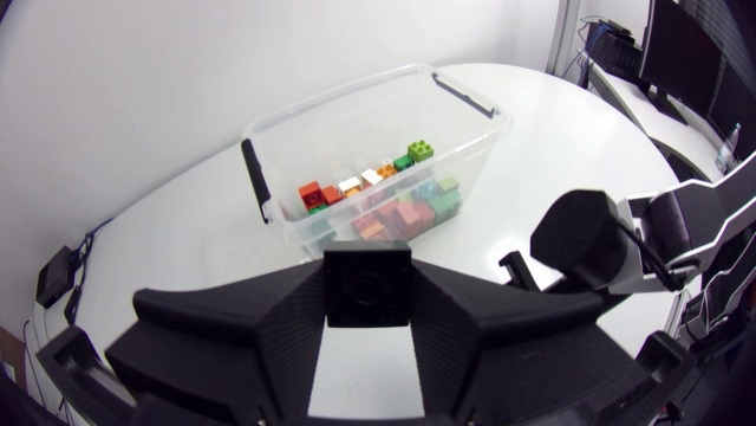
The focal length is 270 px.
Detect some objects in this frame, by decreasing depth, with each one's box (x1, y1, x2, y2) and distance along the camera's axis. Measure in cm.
- clear plastic storage box: [243, 65, 511, 257]; 44.8 cm
- green toy brick: [393, 155, 415, 172]; 43.3 cm
- green toy brick: [408, 140, 434, 162]; 41.6 cm
- orange toy brick: [322, 186, 344, 206]; 40.4 cm
- orange toy brick: [299, 181, 325, 211]; 38.6 cm
- green toy brick: [426, 191, 462, 225]; 35.0 cm
- red toy brick: [413, 201, 435, 232]; 32.9 cm
- orange toy brick: [393, 202, 422, 239]; 31.6 cm
- green toy brick: [438, 176, 458, 194]; 30.3 cm
- orange toy brick: [360, 221, 387, 240]; 29.4 cm
- green toy brick: [309, 220, 337, 251]; 21.0 cm

